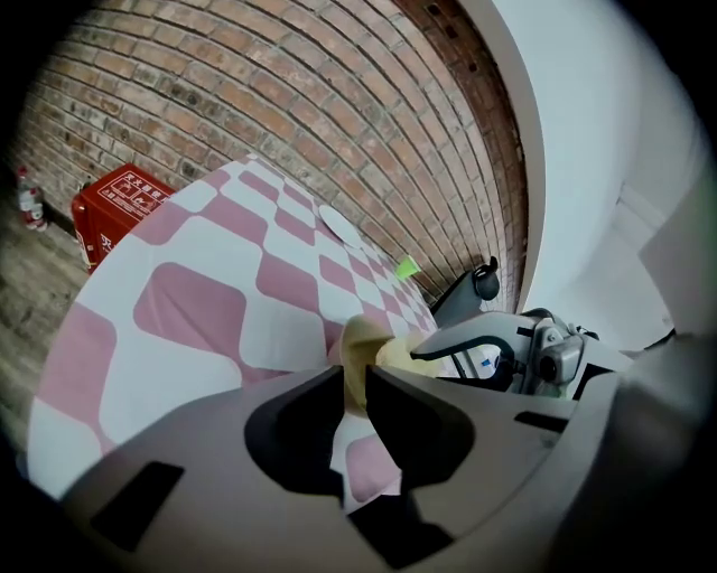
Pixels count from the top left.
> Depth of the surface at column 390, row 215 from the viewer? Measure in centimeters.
58.3
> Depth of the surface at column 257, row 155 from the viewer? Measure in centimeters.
34.6
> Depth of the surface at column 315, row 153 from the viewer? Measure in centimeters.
38.7
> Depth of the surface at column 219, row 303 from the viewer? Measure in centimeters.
12.6
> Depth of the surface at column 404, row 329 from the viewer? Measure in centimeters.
40.4
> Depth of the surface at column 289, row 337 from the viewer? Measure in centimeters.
16.5
